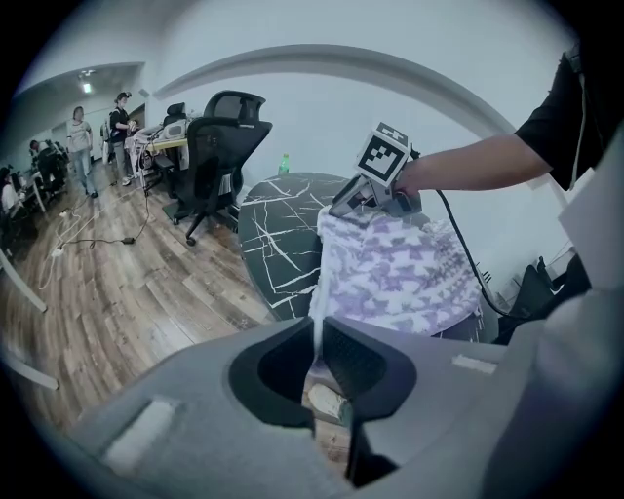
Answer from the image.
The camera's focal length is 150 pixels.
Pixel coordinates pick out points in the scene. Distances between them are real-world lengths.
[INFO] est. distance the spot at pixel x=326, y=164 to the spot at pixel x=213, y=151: 0.75 metres
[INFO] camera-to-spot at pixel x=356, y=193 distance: 0.25 metres
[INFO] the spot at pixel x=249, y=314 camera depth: 0.77 metres
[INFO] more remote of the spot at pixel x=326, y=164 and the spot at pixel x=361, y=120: the spot at pixel x=326, y=164
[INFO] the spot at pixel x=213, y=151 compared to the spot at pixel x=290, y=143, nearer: the spot at pixel x=213, y=151
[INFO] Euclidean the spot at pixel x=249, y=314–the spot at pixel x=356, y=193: 0.85 metres
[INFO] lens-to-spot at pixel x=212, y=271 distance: 0.90 metres
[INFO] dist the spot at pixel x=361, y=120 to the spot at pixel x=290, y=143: 0.56 metres
